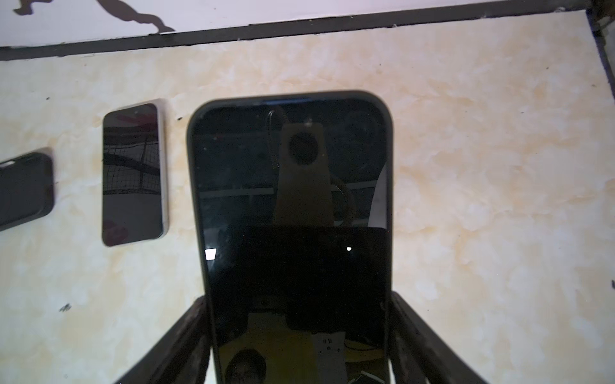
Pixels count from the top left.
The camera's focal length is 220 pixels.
distance camera the surface at (274,275)
No need to be exact.
Answer:
8 centimetres
How far from the camera would you say the surface at (113,221) is? No need to be exact.
Answer:
23 centimetres
Estimate how far from the lens the surface at (79,280) is. No need to be exact.
Answer:
23 centimetres
What is the distance between the camera and the surface at (261,65)? No need to be exact.
Answer:
26 centimetres
